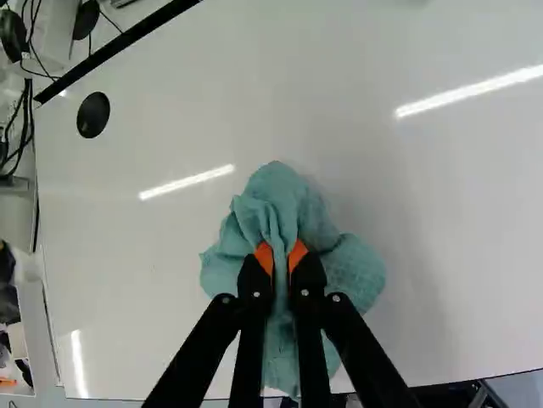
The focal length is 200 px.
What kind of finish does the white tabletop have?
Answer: The white tabletop has a smooth, glossy finish that reflects the lights.
Camera distance of the towel at 285,191, in cm?
Answer: 16.0 centimeters
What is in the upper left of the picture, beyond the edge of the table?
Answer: There are black cables in the upper left, beyond the table's edge.
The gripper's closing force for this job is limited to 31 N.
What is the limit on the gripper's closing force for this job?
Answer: The gripper's closing force is limited to 31 N.
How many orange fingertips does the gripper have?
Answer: The gripper has two orange fingertips.
